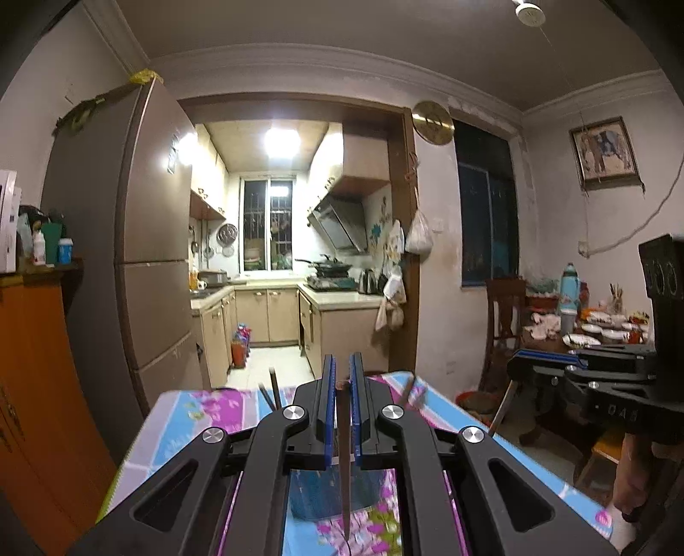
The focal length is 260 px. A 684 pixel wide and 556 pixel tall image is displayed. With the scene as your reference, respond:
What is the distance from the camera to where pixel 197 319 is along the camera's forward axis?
5.203ft

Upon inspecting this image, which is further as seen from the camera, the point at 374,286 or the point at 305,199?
the point at 305,199

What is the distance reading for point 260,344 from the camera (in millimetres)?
3169

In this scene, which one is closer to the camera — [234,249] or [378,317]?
[378,317]

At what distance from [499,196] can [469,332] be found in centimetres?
120.5

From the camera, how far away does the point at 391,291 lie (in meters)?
1.68

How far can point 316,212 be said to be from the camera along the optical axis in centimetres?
291.2

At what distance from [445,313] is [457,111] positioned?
5.271 ft

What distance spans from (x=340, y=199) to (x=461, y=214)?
113.6 cm

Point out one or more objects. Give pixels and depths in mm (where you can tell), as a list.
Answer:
- brown chopstick [343,453]
- blue container [316,492]: 271 mm

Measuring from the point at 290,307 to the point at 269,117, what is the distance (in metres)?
2.17

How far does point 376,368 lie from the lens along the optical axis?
1.94 metres

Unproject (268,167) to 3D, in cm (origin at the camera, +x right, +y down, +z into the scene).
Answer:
(-98.4, -167.4, 321.2)

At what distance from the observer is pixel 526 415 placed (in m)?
1.43

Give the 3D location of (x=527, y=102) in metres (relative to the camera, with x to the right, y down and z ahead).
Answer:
(1.709, -1.725, 1.473)

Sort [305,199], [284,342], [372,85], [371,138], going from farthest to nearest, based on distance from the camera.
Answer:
[305,199] > [284,342] > [371,138] > [372,85]

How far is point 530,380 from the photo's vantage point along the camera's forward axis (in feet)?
0.43

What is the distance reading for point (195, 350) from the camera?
1.20 meters
